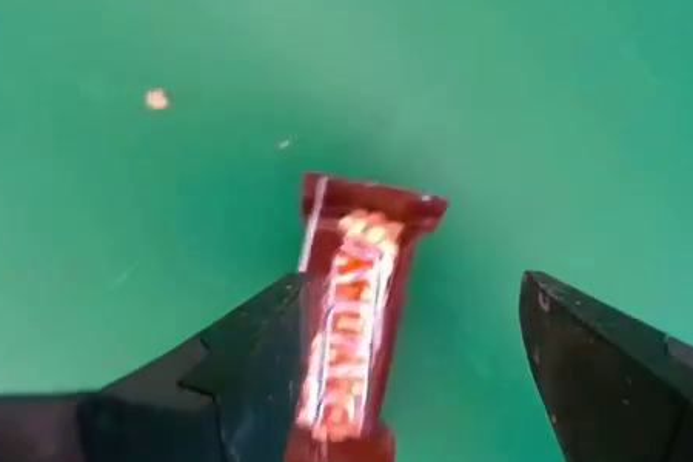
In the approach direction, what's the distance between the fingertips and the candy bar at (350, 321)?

2.9 centimeters

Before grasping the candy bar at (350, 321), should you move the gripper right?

nope

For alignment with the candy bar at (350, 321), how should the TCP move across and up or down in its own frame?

1.6 centimeters left / 2.5 centimeters down

